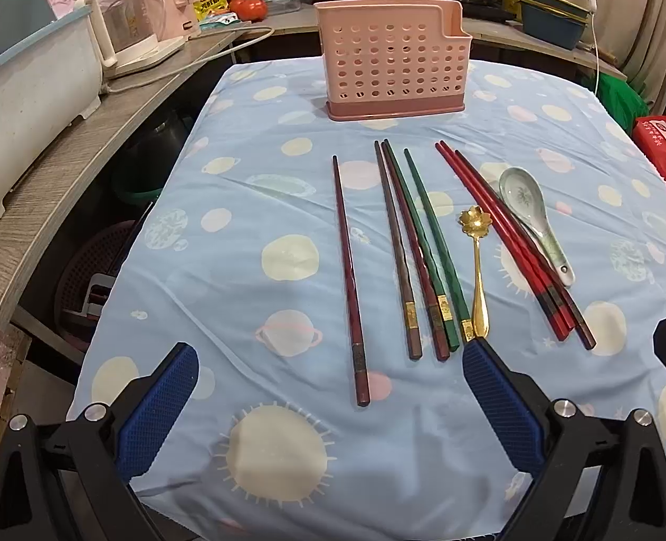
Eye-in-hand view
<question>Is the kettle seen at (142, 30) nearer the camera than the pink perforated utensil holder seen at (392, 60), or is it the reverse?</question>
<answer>The pink perforated utensil holder.</answer>
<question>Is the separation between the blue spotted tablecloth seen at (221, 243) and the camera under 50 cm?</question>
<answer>Yep.</answer>
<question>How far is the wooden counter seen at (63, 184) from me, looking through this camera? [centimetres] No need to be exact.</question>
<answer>26 cm.</answer>
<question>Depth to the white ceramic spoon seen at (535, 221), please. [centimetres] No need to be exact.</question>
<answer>25 cm.</answer>
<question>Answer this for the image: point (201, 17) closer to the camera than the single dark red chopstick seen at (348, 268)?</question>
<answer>Nope.</answer>
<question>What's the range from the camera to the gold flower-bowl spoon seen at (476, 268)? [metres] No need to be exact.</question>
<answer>0.23 m.</answer>
